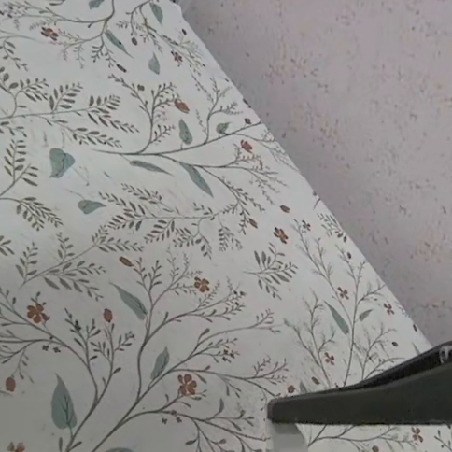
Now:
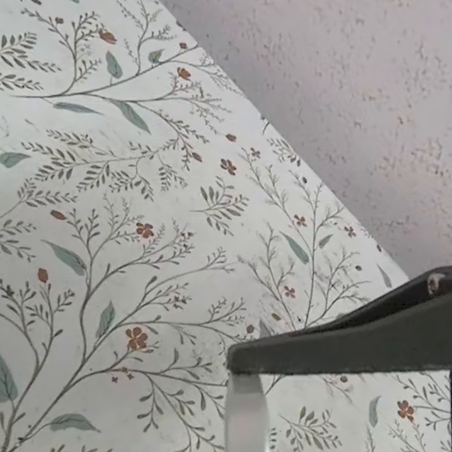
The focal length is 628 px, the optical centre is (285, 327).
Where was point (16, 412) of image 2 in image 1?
[73, 439]
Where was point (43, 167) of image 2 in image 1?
[116, 217]
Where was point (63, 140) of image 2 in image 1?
[135, 194]
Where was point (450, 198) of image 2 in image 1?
out of view
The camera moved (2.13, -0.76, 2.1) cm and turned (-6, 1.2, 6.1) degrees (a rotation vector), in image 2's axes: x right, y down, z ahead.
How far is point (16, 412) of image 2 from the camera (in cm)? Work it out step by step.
Same point in image 1: (73, 439)
Lens distortion: small, but non-square pixels can throw off triangulation
Depth ≈ 32.8 cm
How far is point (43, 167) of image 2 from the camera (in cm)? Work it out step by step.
Same point in image 1: (116, 217)
Lens distortion: small, but non-square pixels can throw off triangulation
Depth ≈ 41.9 cm
